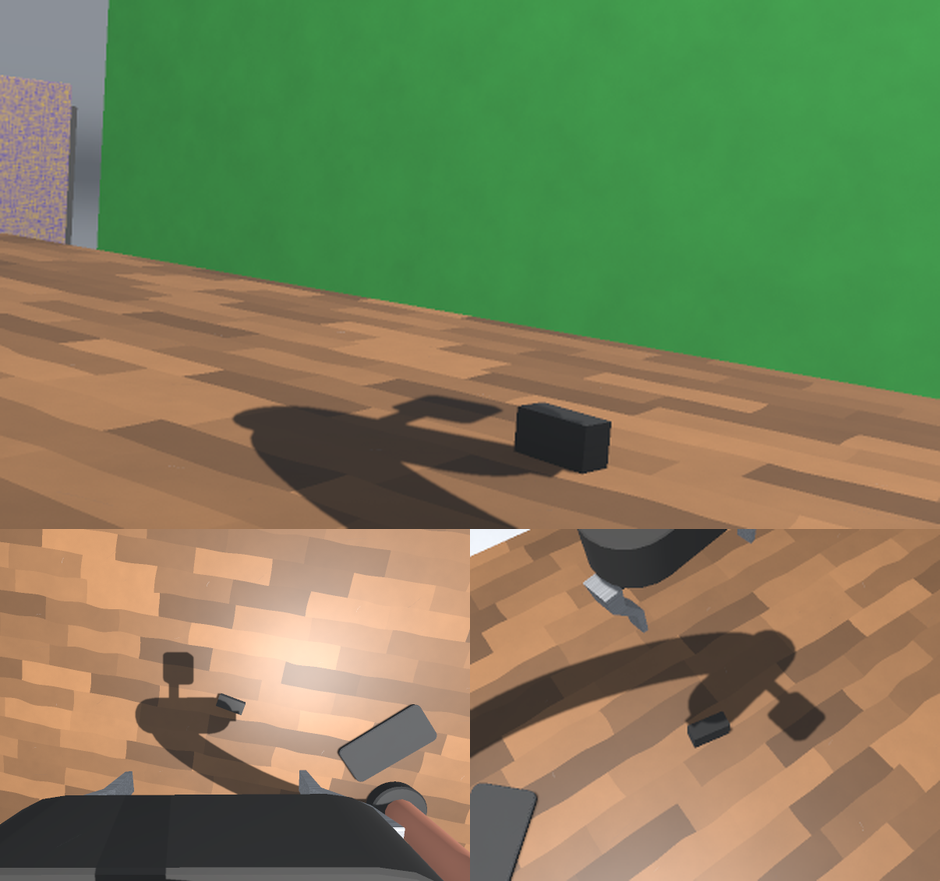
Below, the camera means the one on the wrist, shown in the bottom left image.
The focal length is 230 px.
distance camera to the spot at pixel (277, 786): 40.1 centimeters
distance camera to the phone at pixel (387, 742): 36.9 centimeters
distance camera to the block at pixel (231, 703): 36.0 centimeters
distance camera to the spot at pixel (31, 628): 38.3 centimeters
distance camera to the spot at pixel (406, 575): 33.7 centimeters
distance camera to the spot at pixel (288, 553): 34.2 centimeters
